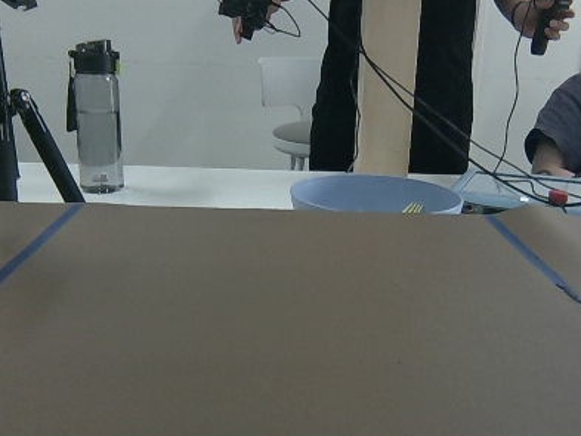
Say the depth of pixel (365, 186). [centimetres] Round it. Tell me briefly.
The distance between the lens and pixel (365, 186) is 86cm.
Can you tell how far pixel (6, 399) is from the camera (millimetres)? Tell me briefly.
In this image, the depth of pixel (6, 399) is roughly 334mm.
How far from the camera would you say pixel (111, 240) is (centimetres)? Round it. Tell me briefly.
The camera sees pixel (111, 240) at a depth of 57cm.
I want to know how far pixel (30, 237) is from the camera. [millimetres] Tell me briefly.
From the viewpoint of this photo, pixel (30, 237) is 573mm away.
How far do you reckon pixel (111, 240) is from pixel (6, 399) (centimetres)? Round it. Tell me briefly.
A straight line from pixel (111, 240) to pixel (6, 399) would be 25cm long.
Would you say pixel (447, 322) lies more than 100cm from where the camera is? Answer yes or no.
No
